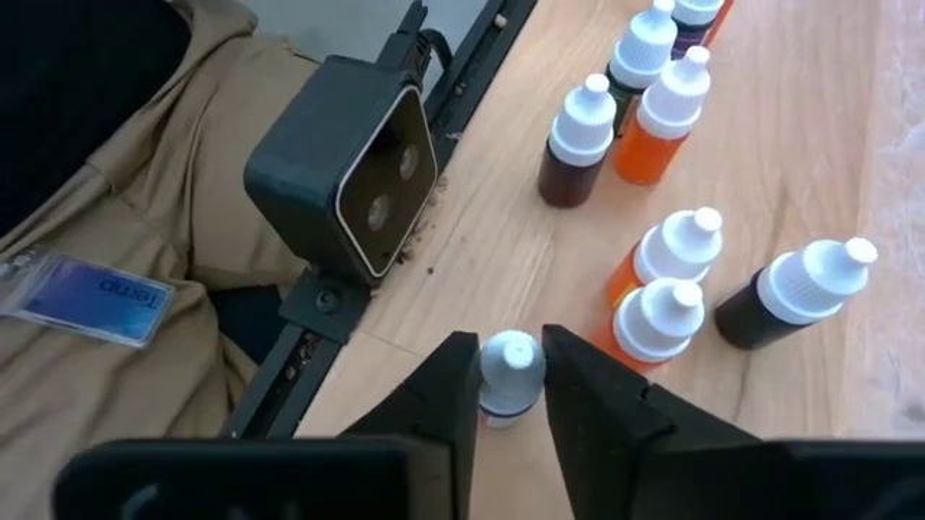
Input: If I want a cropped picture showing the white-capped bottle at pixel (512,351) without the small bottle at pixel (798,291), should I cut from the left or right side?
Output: right
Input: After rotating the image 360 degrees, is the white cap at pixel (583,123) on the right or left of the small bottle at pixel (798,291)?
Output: left
